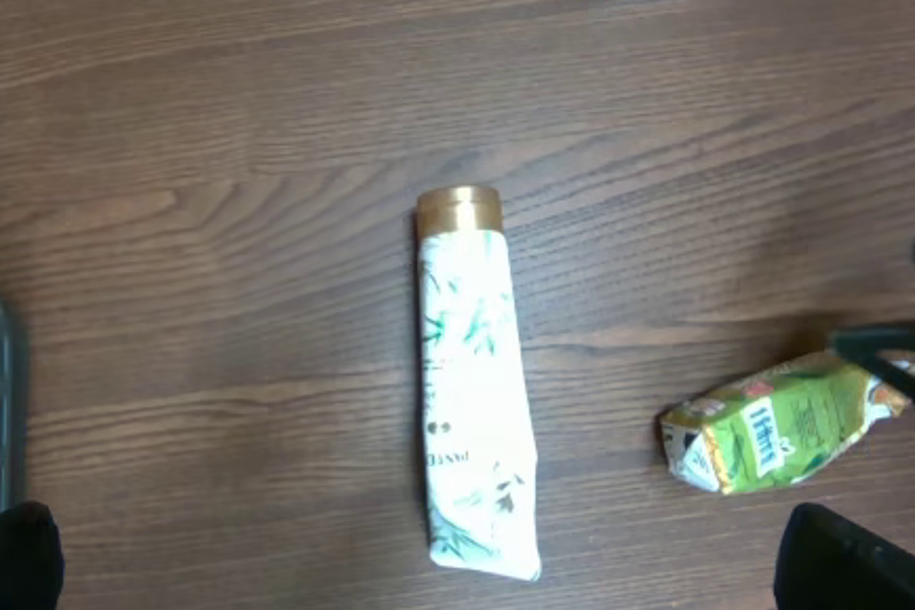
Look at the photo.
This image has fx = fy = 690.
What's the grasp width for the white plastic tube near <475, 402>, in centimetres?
About 5.3 centimetres
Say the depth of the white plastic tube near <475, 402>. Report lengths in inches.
About 14.0 inches
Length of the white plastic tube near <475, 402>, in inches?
About 7.9 inches
